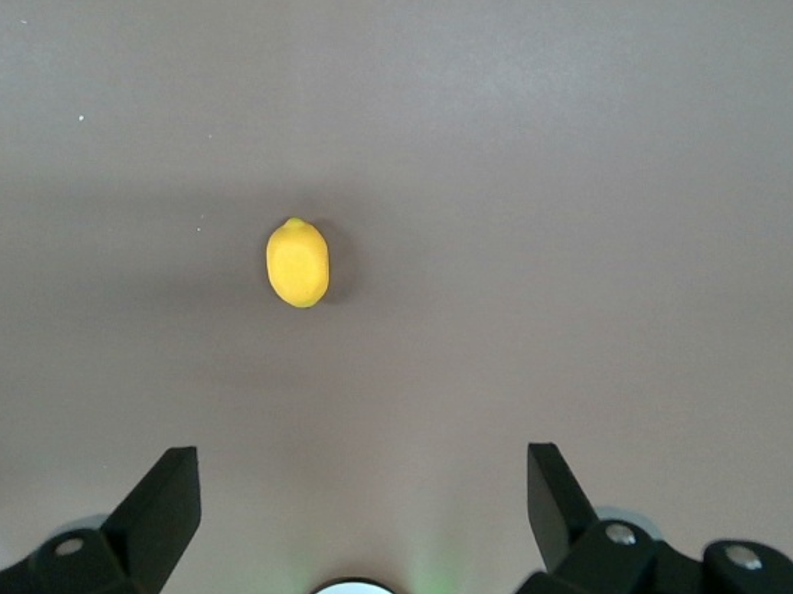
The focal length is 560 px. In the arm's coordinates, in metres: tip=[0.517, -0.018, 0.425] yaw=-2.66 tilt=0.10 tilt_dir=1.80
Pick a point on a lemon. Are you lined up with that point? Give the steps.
Lemon: at (296, 253)
Where the gripper would land: (395, 221)
Offset right in the image ≈ -0.097 m
Offset up in the image ≈ -0.023 m
Image right, in the arm's axes = (cos(yaw), sin(yaw)) = (cos(-2.66), sin(-2.66)) = (-0.886, -0.463)
Image up, in the arm's axes = (-sin(yaw), cos(yaw)) = (0.463, -0.886)
Move = offset right × image right + offset up × image up = -0.097 × (-0.886, -0.463) + (-0.023) × (0.463, -0.886) = (0.075, 0.065) m
Target = tip + move = (0.517, -0.018) + (0.075, 0.065) = (0.592, 0.047) m
Length of the move = √(0.075² + 0.065²) = 0.099 m
Lined up (within 0.02 m)? 0.099 ≥ 0.02, so no
